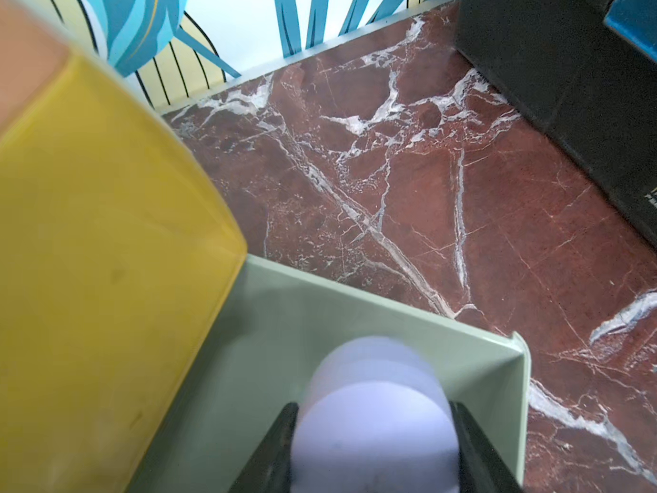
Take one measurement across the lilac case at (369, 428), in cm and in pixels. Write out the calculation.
Real size ≈ 3.7 cm
Opposite edges: (296, 428), (455, 428)
Size in the image = 455 - 296 = 159 px
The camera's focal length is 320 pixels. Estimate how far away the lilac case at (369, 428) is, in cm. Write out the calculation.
Depth = focal length · real size / size in the image = 320 · 3.7 / 159 = 7.4 cm
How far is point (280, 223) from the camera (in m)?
0.243
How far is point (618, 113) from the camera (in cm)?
20.5
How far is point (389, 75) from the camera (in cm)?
30.8
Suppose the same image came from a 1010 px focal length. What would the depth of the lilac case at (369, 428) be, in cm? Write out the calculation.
Depth = focal length · real size / size in the image = 1010 · 3.7 / 159 = 23.5 cm
